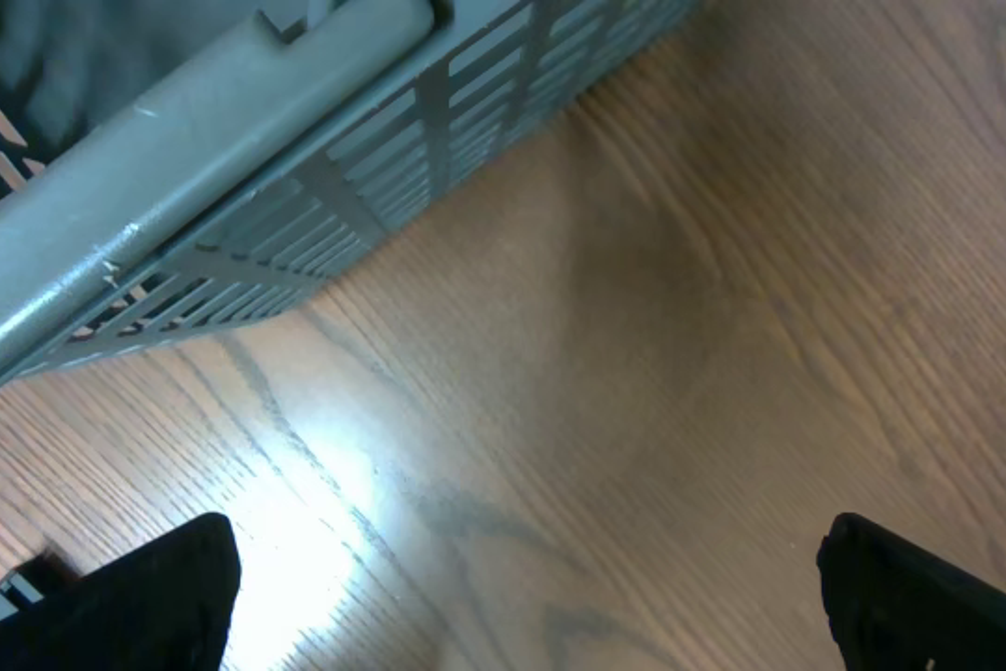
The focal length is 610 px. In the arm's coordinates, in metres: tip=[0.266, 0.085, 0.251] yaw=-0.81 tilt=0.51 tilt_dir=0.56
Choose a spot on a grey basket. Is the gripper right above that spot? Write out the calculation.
Grey basket: at (103, 273)
Where the gripper would land: (471, 411)
Gap right in the image: about -0.056 m
Gap up in the image: about 0.041 m
Image right, in the arm's axes = (cos(yaw), sin(yaw)) = (cos(-0.81), sin(-0.81)) = (0.689, -0.724)
Image up, in the arm's axes = (-sin(yaw), cos(yaw)) = (0.724, 0.689)
Move = gap right * image right + gap up * image up = -0.056 * (0.689, -0.724) + 0.041 * (0.724, 0.689) = (-0.009, 0.069) m
Target = tip + move = (0.266, 0.085) + (-0.009, 0.069) = (0.257, 0.154) m
Length of the move = sqrt((-0.009)^2 + 0.069^2) = 0.070 m
Lined up (within 0.02 m)? 0.070 >= 0.02, so no
